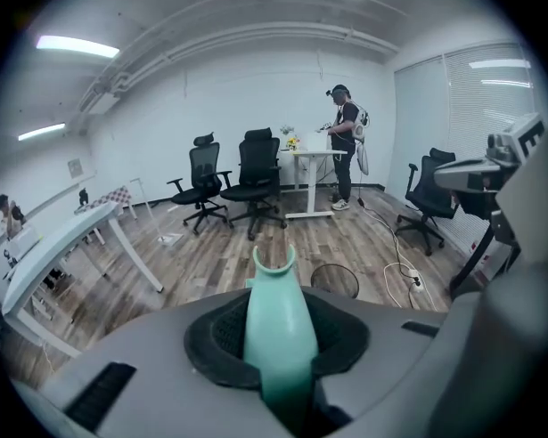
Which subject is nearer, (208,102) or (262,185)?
(262,185)

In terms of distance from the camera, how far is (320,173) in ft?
8.150

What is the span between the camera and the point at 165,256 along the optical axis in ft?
3.828

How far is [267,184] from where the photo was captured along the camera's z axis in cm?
136.7

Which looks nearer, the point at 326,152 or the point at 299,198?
the point at 326,152

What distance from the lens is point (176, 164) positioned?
2423mm

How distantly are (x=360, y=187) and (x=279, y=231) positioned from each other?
2242mm

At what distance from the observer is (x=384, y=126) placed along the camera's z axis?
6.141 feet

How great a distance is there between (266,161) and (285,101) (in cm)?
143.2

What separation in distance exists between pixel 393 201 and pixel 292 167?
195.9cm

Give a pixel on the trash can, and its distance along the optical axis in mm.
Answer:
[334, 280], 742 mm

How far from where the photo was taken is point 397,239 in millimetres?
1123

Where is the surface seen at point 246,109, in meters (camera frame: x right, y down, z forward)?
(-0.482, -1.947, 1.968)

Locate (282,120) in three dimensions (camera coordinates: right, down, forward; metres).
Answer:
(0.143, -1.735, 2.063)

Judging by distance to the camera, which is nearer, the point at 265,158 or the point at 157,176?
the point at 265,158

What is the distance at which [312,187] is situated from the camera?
137.7 cm

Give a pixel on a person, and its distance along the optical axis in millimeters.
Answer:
(347, 144), 1445 millimeters

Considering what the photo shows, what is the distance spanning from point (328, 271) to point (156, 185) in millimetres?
3901

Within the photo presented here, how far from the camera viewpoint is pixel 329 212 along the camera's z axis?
5.182ft
